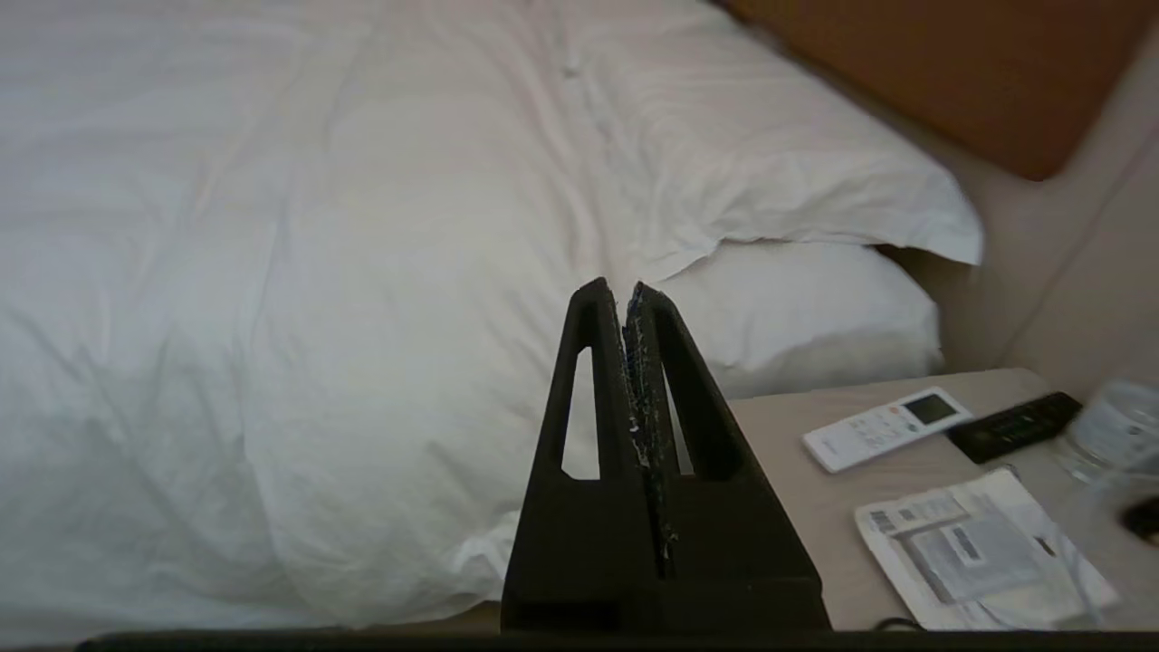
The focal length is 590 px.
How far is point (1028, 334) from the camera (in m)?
0.721
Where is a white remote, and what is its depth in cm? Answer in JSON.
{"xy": [887, 427], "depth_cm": 61.5}
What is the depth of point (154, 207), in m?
0.724
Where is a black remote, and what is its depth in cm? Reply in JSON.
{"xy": [1014, 424], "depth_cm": 62.6}
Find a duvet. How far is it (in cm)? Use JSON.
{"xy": [272, 272], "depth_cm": 61.2}
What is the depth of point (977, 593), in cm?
47.7
